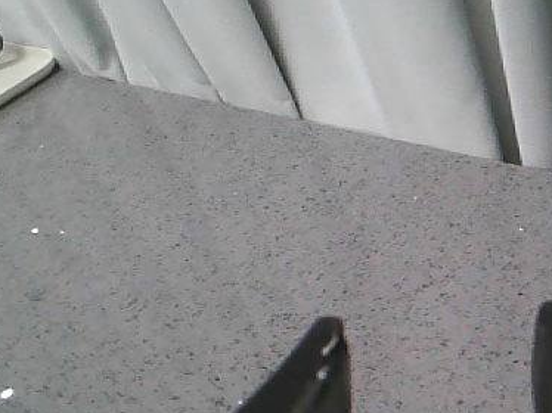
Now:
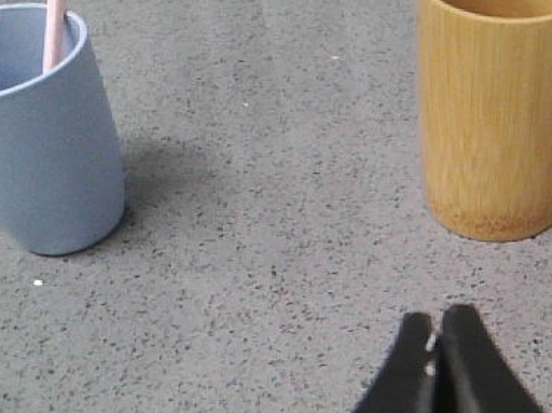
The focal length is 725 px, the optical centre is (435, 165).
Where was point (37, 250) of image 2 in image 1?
out of view
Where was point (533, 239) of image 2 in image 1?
out of view
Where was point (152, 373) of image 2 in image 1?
out of view
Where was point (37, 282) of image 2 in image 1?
out of view
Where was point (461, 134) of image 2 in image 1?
out of view
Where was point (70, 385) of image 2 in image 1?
out of view
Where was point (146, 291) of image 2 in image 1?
out of view
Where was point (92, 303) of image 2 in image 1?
out of view
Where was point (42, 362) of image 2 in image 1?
out of view
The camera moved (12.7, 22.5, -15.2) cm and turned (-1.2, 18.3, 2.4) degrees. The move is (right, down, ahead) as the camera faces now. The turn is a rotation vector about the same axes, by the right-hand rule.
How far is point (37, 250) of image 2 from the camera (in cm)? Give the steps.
Same point in image 1: out of view, so can't triangulate
Depth ≈ 35.1 cm
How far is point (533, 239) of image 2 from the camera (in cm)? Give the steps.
Same point in image 1: out of view, so can't triangulate
Depth ≈ 36.4 cm
